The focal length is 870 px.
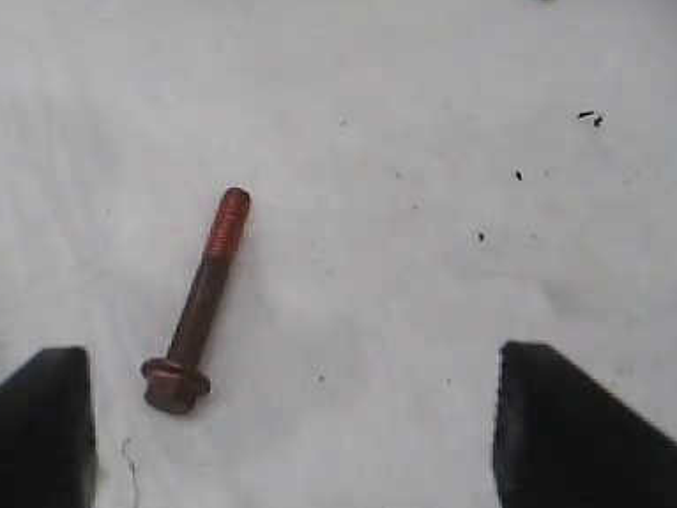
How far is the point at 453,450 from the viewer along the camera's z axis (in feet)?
0.92

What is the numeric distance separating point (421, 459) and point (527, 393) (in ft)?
0.57

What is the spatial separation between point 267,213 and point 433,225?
0.06 metres

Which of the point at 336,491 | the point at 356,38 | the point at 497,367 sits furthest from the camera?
the point at 356,38

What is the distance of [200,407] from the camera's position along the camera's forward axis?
0.26 meters

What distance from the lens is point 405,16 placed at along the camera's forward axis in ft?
1.12

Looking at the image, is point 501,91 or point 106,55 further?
point 501,91

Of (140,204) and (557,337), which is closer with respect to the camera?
(140,204)

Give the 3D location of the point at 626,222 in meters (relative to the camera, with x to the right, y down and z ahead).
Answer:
(0.109, -0.013, 0.339)

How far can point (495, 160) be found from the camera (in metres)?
0.33

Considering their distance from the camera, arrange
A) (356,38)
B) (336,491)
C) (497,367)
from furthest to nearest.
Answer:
1. (356,38)
2. (497,367)
3. (336,491)

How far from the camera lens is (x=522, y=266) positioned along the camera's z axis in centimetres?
31.6

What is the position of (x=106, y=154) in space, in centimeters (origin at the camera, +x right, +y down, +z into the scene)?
(-7.5, -3.2, 27.7)

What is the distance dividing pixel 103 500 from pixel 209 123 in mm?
124

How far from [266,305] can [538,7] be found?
18.4 cm

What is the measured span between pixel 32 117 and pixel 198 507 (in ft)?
0.43

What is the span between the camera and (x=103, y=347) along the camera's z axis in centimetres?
25.5

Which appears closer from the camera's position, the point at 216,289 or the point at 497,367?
the point at 216,289

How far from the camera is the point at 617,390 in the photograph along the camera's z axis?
0.31 m

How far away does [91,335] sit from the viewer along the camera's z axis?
25.5 cm

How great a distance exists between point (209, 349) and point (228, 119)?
8.1cm

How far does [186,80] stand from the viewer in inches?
11.70

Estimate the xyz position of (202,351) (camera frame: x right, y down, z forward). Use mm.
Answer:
(-41, 29, 264)
